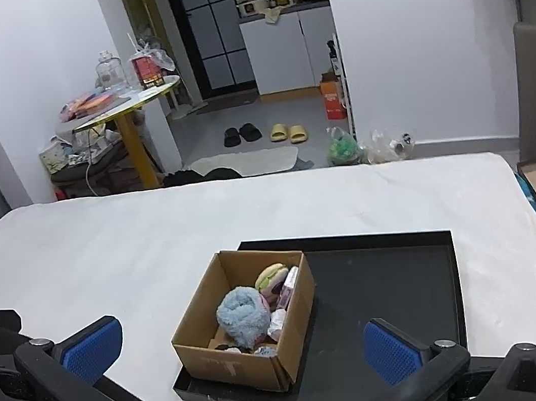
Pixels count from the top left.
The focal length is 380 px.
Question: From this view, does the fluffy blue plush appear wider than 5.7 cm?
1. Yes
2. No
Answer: 1

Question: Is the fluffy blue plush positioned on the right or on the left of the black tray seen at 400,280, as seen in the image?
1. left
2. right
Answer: 1

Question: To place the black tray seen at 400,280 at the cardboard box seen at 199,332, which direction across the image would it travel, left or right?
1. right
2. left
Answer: 2

